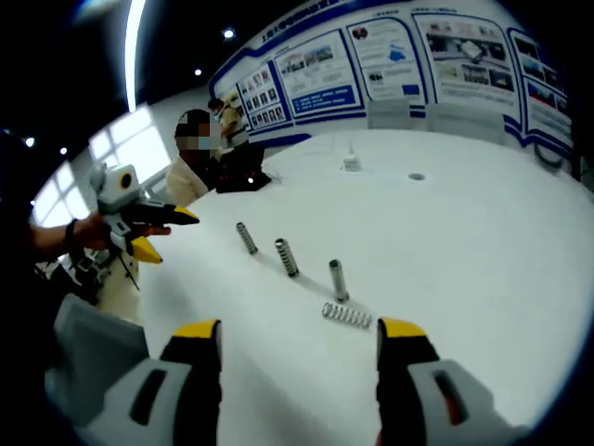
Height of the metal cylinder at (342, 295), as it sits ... 2 inches
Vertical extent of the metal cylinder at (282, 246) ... 2 inches
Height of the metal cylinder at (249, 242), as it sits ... 2 inches
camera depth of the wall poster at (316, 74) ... 74 inches
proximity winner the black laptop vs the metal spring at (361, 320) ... the metal spring
